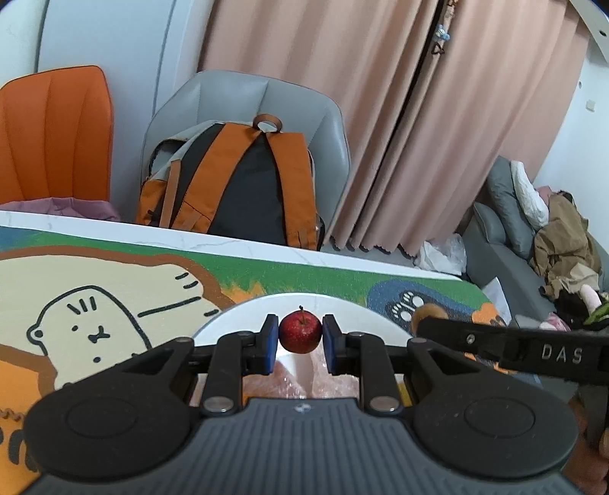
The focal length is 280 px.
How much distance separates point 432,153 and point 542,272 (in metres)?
1.10

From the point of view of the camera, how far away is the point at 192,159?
49.9 cm

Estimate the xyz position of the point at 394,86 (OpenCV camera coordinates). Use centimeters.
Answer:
(44.6, -80.5, 114.5)

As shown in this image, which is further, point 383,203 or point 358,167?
point 383,203

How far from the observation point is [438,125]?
50.61 inches

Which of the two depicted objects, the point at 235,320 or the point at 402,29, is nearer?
the point at 235,320

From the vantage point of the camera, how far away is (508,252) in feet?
5.00

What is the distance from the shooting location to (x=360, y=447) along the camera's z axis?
45 mm

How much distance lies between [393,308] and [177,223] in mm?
375

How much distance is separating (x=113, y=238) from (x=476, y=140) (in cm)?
182.7

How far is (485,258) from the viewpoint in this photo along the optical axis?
1.54 m

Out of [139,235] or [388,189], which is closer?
[139,235]

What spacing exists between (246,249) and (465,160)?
1.67 meters

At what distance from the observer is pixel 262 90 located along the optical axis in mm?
610

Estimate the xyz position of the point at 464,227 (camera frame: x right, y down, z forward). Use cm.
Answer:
(119.2, -18.9, 183.0)

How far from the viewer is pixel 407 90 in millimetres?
1141

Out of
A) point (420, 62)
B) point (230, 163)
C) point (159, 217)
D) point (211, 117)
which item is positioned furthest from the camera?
point (420, 62)

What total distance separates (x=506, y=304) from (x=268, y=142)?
4.926 ft

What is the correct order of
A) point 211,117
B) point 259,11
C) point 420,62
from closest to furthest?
point 211,117 → point 259,11 → point 420,62

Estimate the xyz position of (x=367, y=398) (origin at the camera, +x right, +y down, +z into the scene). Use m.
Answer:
(0.016, 0.036, 0.062)

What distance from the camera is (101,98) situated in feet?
1.76

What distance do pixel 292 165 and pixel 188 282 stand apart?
362 mm

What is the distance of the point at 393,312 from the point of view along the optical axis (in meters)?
0.30
